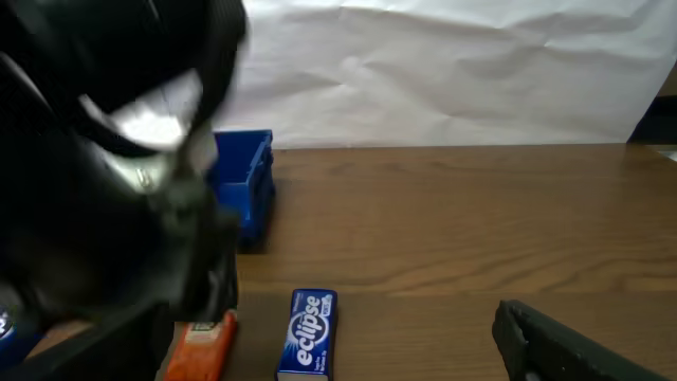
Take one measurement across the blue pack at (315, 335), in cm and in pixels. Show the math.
Real size ≈ 3.5 cm
Opposite edges: (287, 334), (333, 336)
Apparent size = √((333 − 287)² + (336 − 334)²) = 46 px
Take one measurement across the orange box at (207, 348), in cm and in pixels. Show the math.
Real size ≈ 3.8 cm
Opposite edges: (180, 339), (226, 354)
Apparent size = √((226 − 180)² + (354 − 339)²) = 48 px
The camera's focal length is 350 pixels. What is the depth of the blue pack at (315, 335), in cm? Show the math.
Depth = focal length × real size / apparent size = 350 × 3.5 / 46 = 26.6 cm
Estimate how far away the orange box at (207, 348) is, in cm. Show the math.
Depth = focal length × real size / apparent size = 350 × 3.8 / 48 = 27.7 cm
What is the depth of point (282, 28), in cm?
50.7
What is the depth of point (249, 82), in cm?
55.0
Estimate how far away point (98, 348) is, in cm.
6.8
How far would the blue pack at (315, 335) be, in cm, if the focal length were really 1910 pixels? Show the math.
Depth = focal length × real size / apparent size = 1910 × 3.5 / 46 = 145.3 cm
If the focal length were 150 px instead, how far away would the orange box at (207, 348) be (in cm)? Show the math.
Depth = focal length × real size / apparent size = 150 × 3.8 / 48 = 11.9 cm
